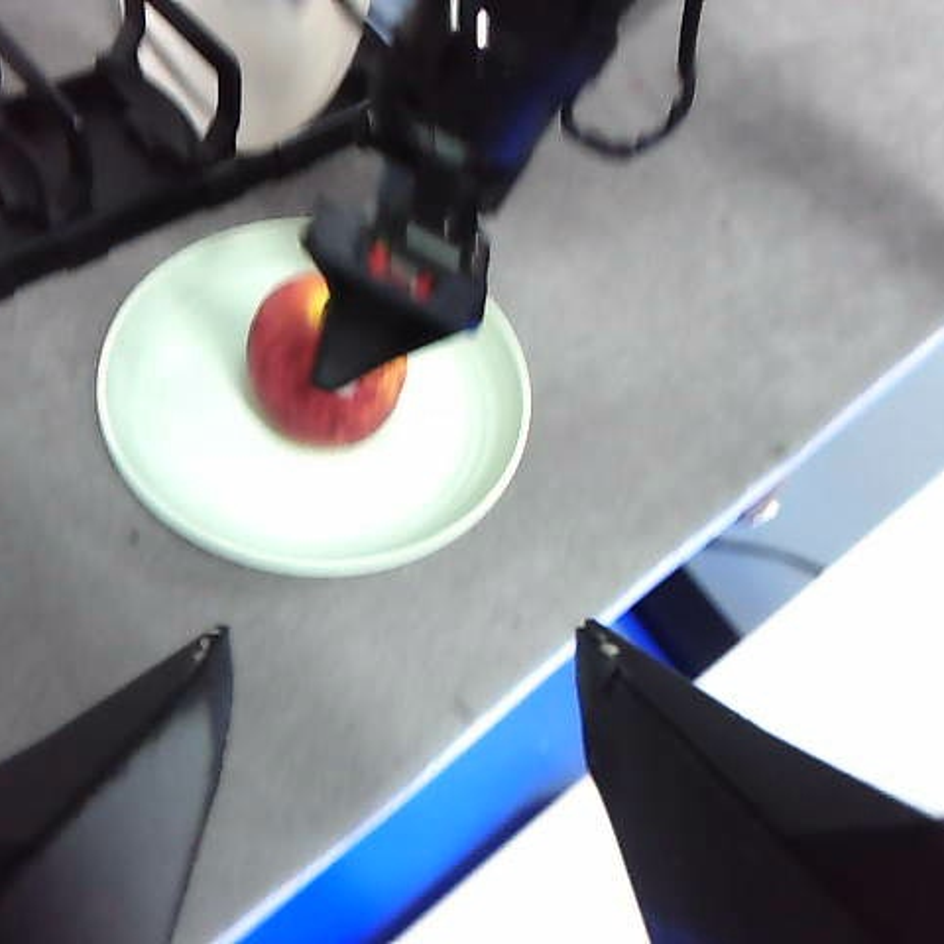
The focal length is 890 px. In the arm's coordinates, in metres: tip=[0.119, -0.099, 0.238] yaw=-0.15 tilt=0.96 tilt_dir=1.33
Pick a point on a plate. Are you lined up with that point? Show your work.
Plate: pixel (270, 502)
Spot straight below the gripper: (329, 908)
Gap right in the image ≈ -0.035 m
Gap up in the image ≈ 0.163 m
Image right, in the arm's axes = (cos(yaw), sin(yaw)) = (cos(-0.15), sin(-0.15)) = (0.989, -0.149)
Image up, in the arm's axes = (-sin(yaw), cos(yaw)) = (0.149, 0.989)
Move = gap right × image right + gap up × image up = -0.035 × (0.989, -0.149) + 0.163 × (0.149, 0.989) = (-0.010, 0.166) m
Target = tip + move = (0.119, -0.099) + (-0.010, 0.166) = (0.109, 0.067) m
Length of the move = √((-0.010)² + 0.166²) = 0.166 m
Lined up (within 0.02 m)? 0.166 ≥ 0.02, so no
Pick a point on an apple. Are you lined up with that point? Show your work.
Apple: pixel (309, 413)
Spot straight below the gripper: (329, 908)
Gap right in the image ≈ -0.019 m
Gap up in the image ≈ 0.187 m
Image right, in the arm's axes = (cos(yaw), sin(yaw)) = (cos(-0.15), sin(-0.15)) = (0.989, -0.149)
Image up, in the arm's axes = (-sin(yaw), cos(yaw)) = (0.149, 0.989)
Move = gap right × image right + gap up × image up = -0.019 × (0.989, -0.149) + 0.187 × (0.149, 0.989) = (0.009, 0.188) m
Target = tip + move = (0.119, -0.099) + (0.009, 0.188) = (0.128, 0.089) m
Length of the move = √(0.009² + 0.188²) = 0.188 m
Lined up (within 0.02 m)? 0.188 ≥ 0.02, so no
